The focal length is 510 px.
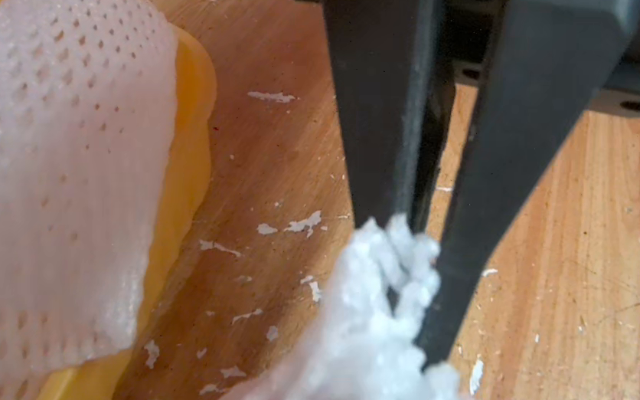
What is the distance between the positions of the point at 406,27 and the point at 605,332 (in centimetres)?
20.8

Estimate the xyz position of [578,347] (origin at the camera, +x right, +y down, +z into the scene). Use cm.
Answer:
(12.2, 6.4, 23.5)

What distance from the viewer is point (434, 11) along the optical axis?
97 millimetres

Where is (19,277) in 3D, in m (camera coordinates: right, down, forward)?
(-0.094, 0.022, 0.174)

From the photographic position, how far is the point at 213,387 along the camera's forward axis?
23.3 cm

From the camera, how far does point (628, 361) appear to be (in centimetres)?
22.8

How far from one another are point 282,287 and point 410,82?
182mm

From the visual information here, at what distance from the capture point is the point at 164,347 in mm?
246

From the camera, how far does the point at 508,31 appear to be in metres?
0.090

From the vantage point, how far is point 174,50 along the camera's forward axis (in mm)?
218

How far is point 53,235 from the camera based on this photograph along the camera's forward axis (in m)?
0.174

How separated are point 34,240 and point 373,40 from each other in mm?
132

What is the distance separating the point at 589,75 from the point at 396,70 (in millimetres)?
35

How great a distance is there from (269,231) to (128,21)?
124 mm

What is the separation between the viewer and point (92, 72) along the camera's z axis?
0.624ft

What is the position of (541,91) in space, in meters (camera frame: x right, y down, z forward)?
(0.041, -0.019, 0.090)

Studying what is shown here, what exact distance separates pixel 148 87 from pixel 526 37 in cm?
15.0

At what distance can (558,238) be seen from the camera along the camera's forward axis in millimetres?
279
